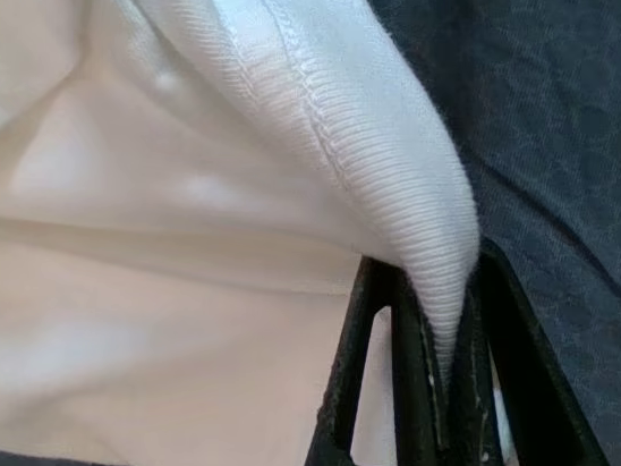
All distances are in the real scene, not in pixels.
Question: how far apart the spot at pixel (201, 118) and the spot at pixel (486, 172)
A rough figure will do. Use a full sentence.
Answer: The spot at pixel (486, 172) lies at a distance from the spot at pixel (201, 118) of about 6 centimetres.

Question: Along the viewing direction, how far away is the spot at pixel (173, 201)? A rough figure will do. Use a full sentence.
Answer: From the viewpoint of this photo, the spot at pixel (173, 201) is 14 centimetres away.

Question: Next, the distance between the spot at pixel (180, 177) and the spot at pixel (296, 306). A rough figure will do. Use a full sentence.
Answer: The estimated distance from the spot at pixel (296, 306) to the spot at pixel (180, 177) is 3 centimetres.

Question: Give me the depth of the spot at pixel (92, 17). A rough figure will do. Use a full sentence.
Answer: The camera depth at the spot at pixel (92, 17) is 14 centimetres.

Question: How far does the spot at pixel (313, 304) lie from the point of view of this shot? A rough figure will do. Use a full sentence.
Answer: The depth of the spot at pixel (313, 304) is 15 centimetres.

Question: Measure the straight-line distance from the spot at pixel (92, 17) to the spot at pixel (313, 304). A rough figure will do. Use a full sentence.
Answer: The distance of the spot at pixel (92, 17) from the spot at pixel (313, 304) is about 7 centimetres.

